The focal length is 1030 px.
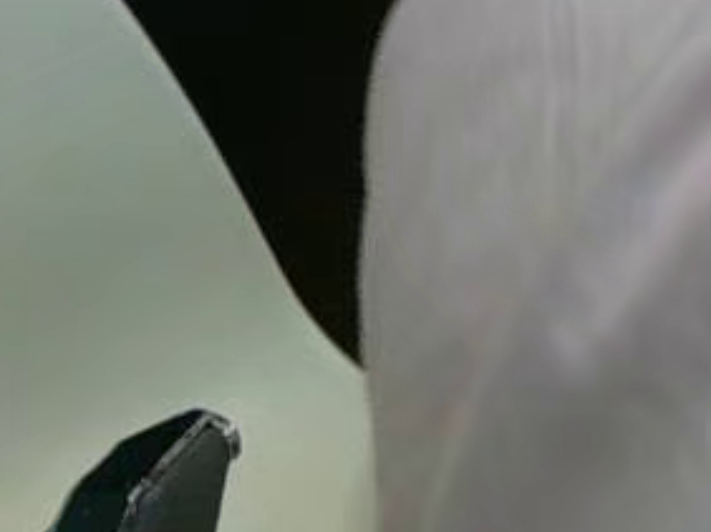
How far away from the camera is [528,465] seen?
0.109m

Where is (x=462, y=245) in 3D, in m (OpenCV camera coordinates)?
(0.013, -0.002, 0.125)

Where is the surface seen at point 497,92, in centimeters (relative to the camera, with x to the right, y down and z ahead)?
(1.9, -2.3, 13.3)

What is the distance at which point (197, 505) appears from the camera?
0.104 meters

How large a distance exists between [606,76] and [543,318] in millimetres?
30

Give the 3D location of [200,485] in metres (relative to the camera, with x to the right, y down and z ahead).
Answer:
(-0.015, 0.022, 0.105)

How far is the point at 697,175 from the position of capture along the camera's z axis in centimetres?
10.4

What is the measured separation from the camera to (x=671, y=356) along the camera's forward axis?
0.342ft

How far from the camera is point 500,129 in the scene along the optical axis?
12.9cm

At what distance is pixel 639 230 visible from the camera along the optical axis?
10.5 cm

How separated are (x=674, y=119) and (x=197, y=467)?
0.061 meters

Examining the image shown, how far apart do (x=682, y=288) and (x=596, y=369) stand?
0.012 m

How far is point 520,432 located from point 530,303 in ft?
0.046

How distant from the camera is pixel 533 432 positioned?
10.9 cm

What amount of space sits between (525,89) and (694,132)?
0.028 meters

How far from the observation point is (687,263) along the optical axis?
103 millimetres

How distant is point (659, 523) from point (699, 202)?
0.033 metres

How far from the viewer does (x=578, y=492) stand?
10.8 centimetres
